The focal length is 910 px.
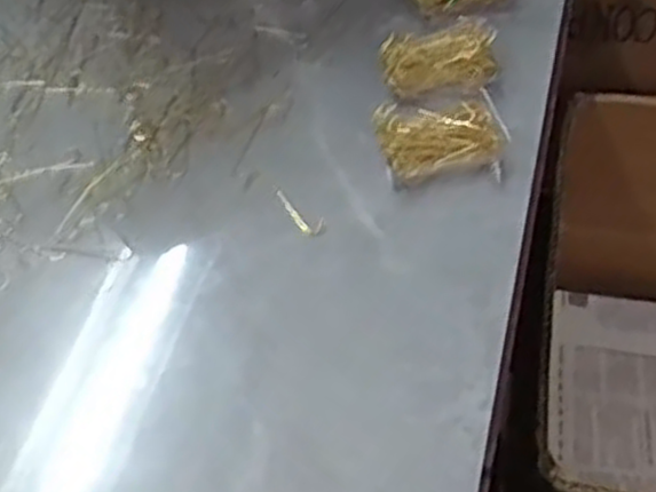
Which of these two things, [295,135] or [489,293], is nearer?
[489,293]

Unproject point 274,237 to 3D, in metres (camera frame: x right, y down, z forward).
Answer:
(-0.031, -0.005, 0.525)

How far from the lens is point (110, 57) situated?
2.101ft

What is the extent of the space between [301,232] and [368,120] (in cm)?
9.2

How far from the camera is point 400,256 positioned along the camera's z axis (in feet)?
1.674

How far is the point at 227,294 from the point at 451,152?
158 millimetres

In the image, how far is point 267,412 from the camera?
0.459 metres

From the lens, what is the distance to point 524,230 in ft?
1.697

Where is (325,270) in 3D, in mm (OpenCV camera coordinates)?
(-1, 14, 509)

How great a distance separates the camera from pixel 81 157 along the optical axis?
575mm

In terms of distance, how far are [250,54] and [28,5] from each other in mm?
181

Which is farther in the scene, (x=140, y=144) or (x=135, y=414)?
(x=140, y=144)

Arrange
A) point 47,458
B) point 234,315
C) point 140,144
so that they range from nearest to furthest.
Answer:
point 47,458
point 234,315
point 140,144

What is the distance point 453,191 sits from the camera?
1.750ft

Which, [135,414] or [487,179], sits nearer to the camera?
[135,414]

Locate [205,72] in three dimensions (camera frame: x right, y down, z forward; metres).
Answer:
(-0.083, -0.118, 0.621)

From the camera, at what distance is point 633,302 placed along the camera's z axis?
83.7 centimetres

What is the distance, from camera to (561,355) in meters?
0.824

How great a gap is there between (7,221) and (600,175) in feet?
1.589

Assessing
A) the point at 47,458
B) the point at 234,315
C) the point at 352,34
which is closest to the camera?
the point at 47,458

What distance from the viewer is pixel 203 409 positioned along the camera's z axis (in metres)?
0.458

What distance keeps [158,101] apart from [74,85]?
0.199ft

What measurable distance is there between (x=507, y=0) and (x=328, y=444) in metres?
0.365
